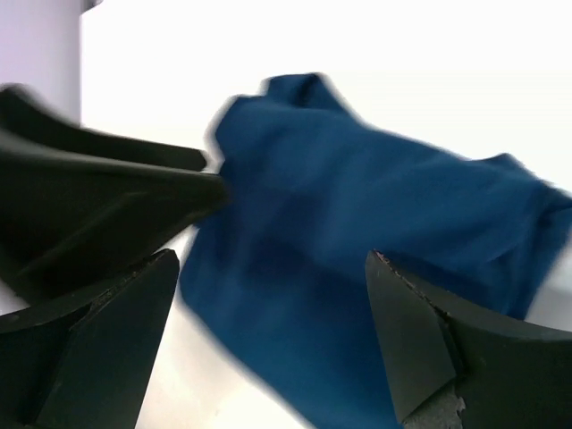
**Question:** What left-right shift would put the TCP in line with the navy cloth seen at column 375, row 242? Use cm.
**Answer:** Roughly 5.1 cm right.

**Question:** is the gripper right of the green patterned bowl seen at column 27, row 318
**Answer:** I don't see any green patterned bowl in this image.

